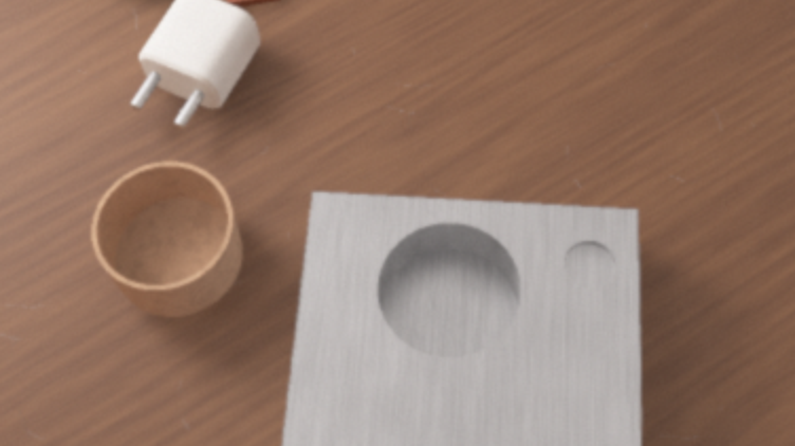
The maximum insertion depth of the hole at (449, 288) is 1 inch.
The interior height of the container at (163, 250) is 1 inch.
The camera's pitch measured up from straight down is 24 degrees.
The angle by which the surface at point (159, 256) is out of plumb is 90 degrees.
